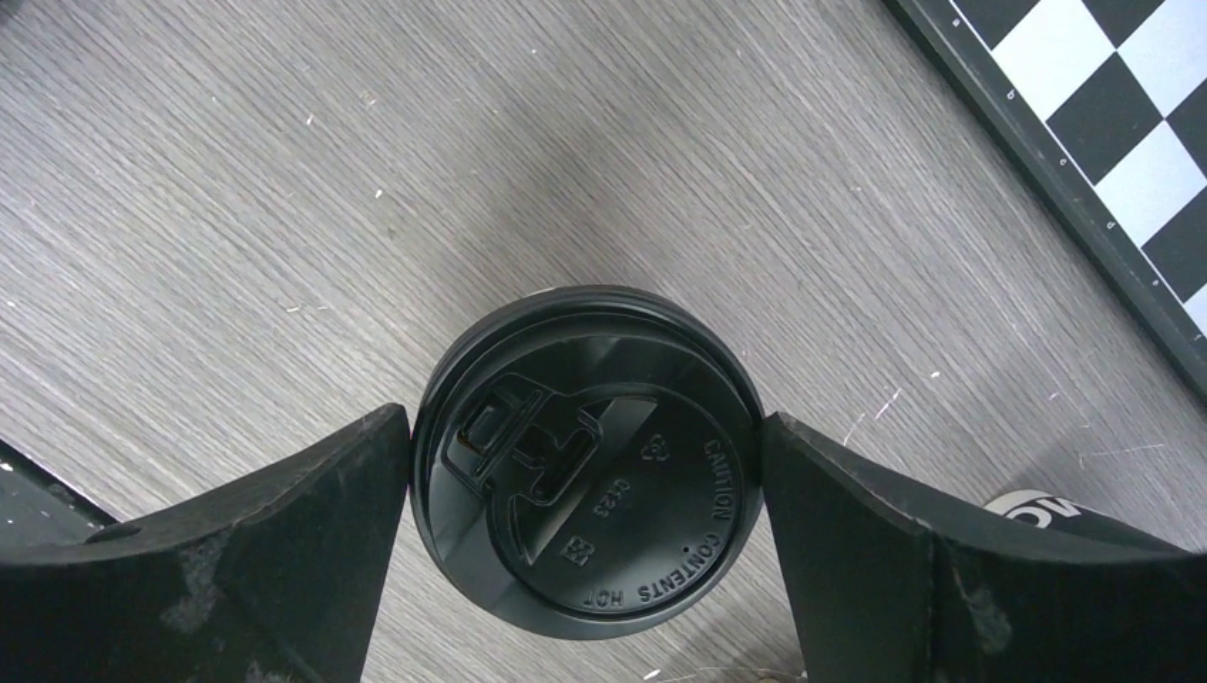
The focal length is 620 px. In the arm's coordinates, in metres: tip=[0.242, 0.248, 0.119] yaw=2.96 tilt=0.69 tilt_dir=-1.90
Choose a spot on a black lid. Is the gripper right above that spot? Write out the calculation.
Black lid: pixel (588, 498)
Where the gripper would land: (583, 423)
Gap right in the image ≈ 0.000 m
Gap up in the image ≈ -0.013 m
Image right, in the arm's axes = (cos(yaw), sin(yaw)) = (cos(2.96), sin(2.96)) = (-0.984, 0.181)
Image up, in the arm's axes = (-sin(yaw), cos(yaw)) = (-0.181, -0.984)
Move = gap right · image right + gap up · image up = 0.000 · (-0.984, 0.181) + (-0.013) · (-0.181, -0.984) = (0.002, 0.013) m
New position = tip + move = (0.242, 0.248) + (0.002, 0.013) = (0.244, 0.261) m
Length of the move = √(0.002² + 0.013²) = 0.013 m
Lined up (within 0.02 m)? 0.013 < 0.02, so yes
